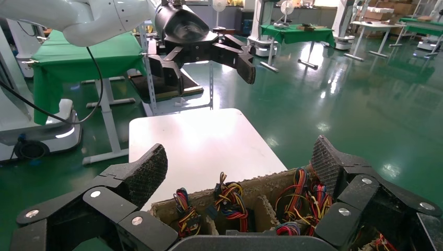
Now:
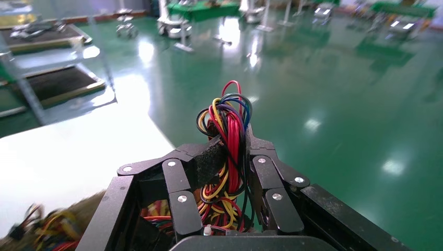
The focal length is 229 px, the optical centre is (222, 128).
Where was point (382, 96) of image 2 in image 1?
out of view
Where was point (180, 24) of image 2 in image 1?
[270, 44]
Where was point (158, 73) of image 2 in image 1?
[243, 87]
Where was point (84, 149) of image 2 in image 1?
[203, 140]
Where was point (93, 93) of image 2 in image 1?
[192, 95]
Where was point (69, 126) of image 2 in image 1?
[188, 118]
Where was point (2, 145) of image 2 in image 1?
[139, 123]
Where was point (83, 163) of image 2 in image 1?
[203, 151]
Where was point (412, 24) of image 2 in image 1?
out of view
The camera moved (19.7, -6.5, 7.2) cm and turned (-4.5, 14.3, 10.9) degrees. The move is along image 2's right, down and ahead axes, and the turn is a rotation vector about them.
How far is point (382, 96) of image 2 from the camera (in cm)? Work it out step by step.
Match in image 1: out of view, so can't triangulate
Estimated depth ≈ 230.9 cm
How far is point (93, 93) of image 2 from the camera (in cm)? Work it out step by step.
Match in image 1: (192, 95)
Lens distortion: small
Without the rotation = (192, 95) rotated by (4.5, -14.3, -10.9) degrees = (122, 86)
Disparity in x = 122 − 93 = 29 px
Pixels from centre = 122 − 222 = -100 px
Depth = (focal length × move right − pixels from centre × move ahead) / disparity = (229 × 19.7 − (-100) × 7.2) / 29 = (4511.3 − (-720)) / 29 = 5231.3 / 29 = 180.4 cm
